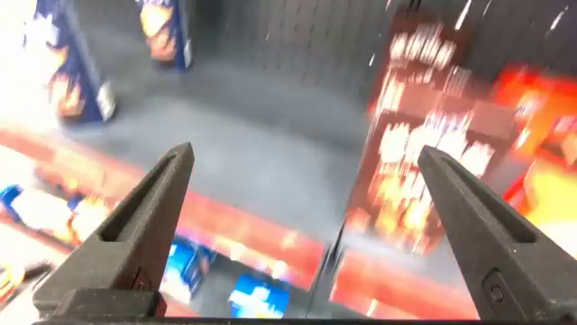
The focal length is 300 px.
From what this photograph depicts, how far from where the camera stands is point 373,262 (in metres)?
0.268

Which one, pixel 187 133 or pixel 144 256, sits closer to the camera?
pixel 144 256

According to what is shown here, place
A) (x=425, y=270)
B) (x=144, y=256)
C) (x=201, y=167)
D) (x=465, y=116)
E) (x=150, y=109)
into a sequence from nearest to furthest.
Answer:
(x=144, y=256)
(x=465, y=116)
(x=425, y=270)
(x=201, y=167)
(x=150, y=109)

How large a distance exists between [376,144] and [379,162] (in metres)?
0.017

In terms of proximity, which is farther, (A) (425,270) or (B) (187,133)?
(B) (187,133)

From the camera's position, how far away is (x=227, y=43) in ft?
1.725

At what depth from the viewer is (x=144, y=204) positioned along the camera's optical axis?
0.091m

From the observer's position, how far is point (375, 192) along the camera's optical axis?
0.849ft

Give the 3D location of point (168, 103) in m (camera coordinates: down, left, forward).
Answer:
(-0.081, 0.164, 0.407)

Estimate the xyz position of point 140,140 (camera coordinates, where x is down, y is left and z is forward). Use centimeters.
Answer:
(-2.6, 17.5, 35.2)

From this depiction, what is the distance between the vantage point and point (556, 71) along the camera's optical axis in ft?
1.180

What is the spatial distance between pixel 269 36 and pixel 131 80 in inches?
8.95

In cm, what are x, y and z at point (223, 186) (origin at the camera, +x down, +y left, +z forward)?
(2.6, 6.7, 31.4)

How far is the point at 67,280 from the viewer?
0.066 meters

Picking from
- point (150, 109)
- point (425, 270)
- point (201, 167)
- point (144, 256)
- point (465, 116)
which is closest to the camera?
point (144, 256)

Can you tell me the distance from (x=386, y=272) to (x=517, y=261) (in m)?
0.207

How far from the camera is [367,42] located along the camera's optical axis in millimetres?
435

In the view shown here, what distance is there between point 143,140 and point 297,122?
0.193 m

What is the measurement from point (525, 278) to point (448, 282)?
0.733 feet

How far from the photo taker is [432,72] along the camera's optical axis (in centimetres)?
37.8

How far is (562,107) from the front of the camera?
0.352 m

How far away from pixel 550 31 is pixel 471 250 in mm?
405

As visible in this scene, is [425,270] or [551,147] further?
[551,147]
